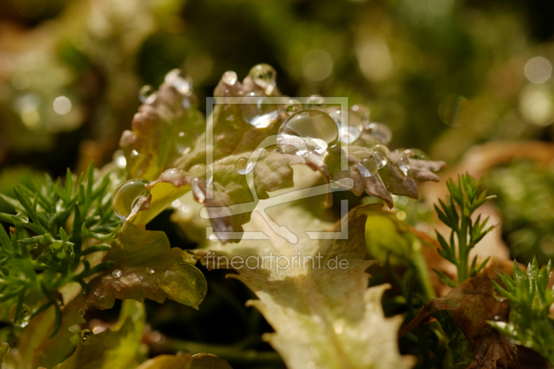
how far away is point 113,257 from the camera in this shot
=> around 0.09 m
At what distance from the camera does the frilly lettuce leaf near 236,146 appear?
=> around 0.10 m
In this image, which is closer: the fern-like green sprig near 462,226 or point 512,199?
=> the fern-like green sprig near 462,226
